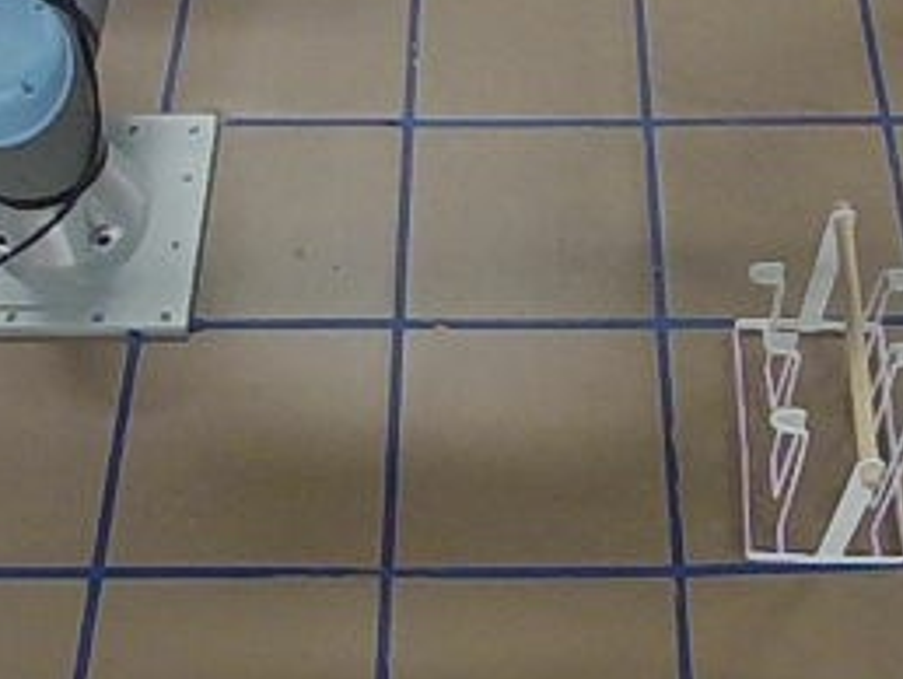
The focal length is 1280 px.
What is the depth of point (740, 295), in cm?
118.7
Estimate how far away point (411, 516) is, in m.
1.086
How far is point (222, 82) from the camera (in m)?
1.319
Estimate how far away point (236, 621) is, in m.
1.042
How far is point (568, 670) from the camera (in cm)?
102.0
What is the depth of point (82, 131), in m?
1.092
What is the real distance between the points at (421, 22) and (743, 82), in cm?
34.4
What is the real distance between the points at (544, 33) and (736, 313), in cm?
39.2
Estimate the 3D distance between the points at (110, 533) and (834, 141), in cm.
78.0
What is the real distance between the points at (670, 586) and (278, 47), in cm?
70.6
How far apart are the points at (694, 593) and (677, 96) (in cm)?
53.2
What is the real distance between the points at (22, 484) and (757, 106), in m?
0.790
